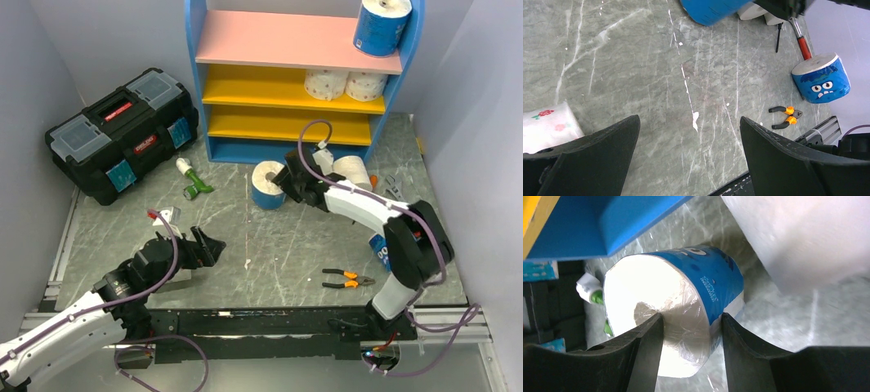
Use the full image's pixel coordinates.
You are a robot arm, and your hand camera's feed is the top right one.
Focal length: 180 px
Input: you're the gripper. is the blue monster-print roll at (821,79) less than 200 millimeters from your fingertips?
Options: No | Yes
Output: No
